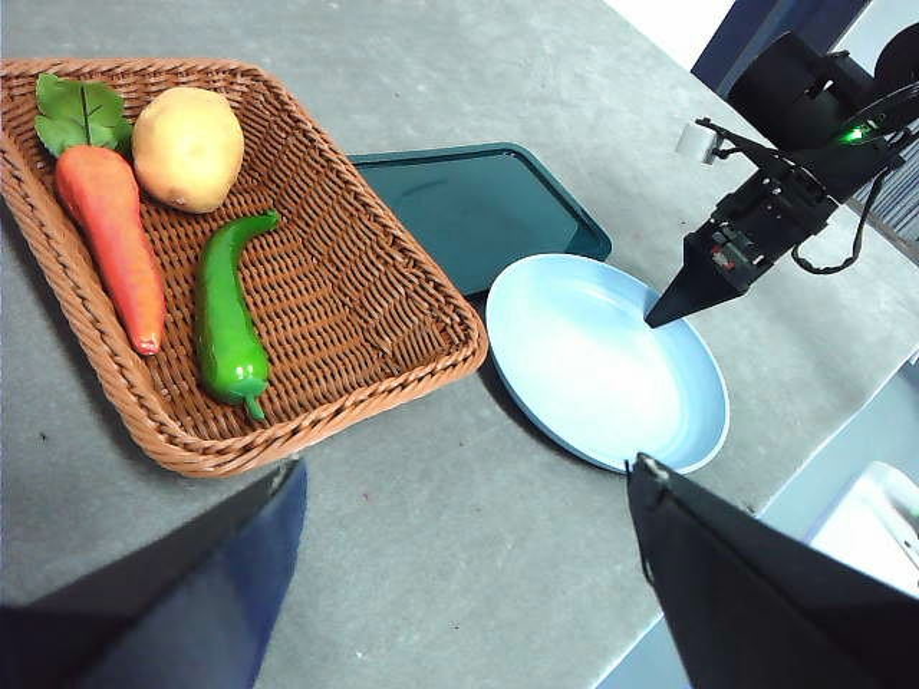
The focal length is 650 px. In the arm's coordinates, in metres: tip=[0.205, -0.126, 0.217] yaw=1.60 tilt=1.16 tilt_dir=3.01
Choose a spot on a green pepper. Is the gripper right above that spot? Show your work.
Green pepper: at (231, 325)
Going straight down, the gripper lands: below the image
Error right in the image ≈ -0.075 m
Error up in the image ≈ 0.175 m
Image right, in the arm's axes = (cos(yaw), sin(yaw)) = (cos(1.60), sin(1.60)) = (-0.029, 1.000)
Image up, in the arm's axes = (-sin(yaw), cos(yaw)) = (-1.000, -0.029)
Move = error right × image right + error up × image up = -0.075 × (-0.029, 1.000) + 0.175 × (-1.000, -0.029) = (-0.173, -0.080) m
New position = tip + move = (0.205, -0.126) + (-0.173, -0.080) = (0.032, -0.206) m
Distance to move = √((-0.173)² + (-0.080)²) = 0.191 m
Lined up (within 0.02 m)? 0.191 ≥ 0.02, so no
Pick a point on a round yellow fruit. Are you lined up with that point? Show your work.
Round yellow fruit: at (185, 142)
Going straight down, the gripper lands: below the image
Error right in the image ≈ -0.129 m
Error up in the image ≈ 0.281 m
Image right, in the arm's axes = (cos(yaw), sin(yaw)) = (cos(1.60), sin(1.60)) = (-0.029, 1.000)
Image up, in the arm's axes = (-sin(yaw), cos(yaw)) = (-1.000, -0.029)
Move = error right × image right + error up × image up = -0.129 × (-0.029, 1.000) + 0.281 × (-1.000, -0.029) = (-0.277, -0.137) m
New position = tip + move = (0.205, -0.126) + (-0.277, -0.137) = (-0.072, -0.263) m
Distance to move = √((-0.277)² + (-0.137)²) = 0.309 m
Lined up (within 0.02 m)? 0.309 ≥ 0.02, so no
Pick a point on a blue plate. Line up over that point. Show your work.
Blue plate: at (603, 358)
Going straight down, the gripper lands: below the image
Error right in the image ≈ 0.187 m
Error up in the image ≈ 0.276 m
Image right, in the arm's axes = (cos(yaw), sin(yaw)) = (cos(1.60), sin(1.60)) = (-0.029, 1.000)
Image up, in the arm's axes = (-sin(yaw), cos(yaw)) = (-1.000, -0.029)
Move = error right × image right + error up × image up = 0.187 × (-0.029, 1.000) + 0.276 × (-1.000, -0.029) = (-0.281, 0.179) m
New position = tip + move = (0.205, -0.126) + (-0.281, 0.179) = (-0.076, 0.053) m
Distance to move = √((-0.281)² + 0.179²) = 0.333 m
Lined up before the move (within 0.02 m)? 0.333 ≥ 0.02, so no
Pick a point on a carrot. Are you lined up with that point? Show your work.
Carrot: at (106, 237)
Going straight down, the gripper lands: below the image
Error right in the image ≈ -0.148 m
Error up in the image ≈ 0.212 m
Image right, in the arm's axes = (cos(yaw), sin(yaw)) = (cos(1.60), sin(1.60)) = (-0.029, 1.000)
Image up, in the arm's axes = (-sin(yaw), cos(yaw)) = (-1.000, -0.029)
Move = error right × image right + error up × image up = -0.148 × (-0.029, 1.000) + 0.212 × (-1.000, -0.029) = (-0.208, -0.154) m
New position = tip + move = (0.205, -0.126) + (-0.208, -0.154) = (-0.003, -0.280) m
Distance to move = √((-0.208)² + (-0.154)²) = 0.259 m
Lined up (within 0.02 m)? 0.259 ≥ 0.02, so no
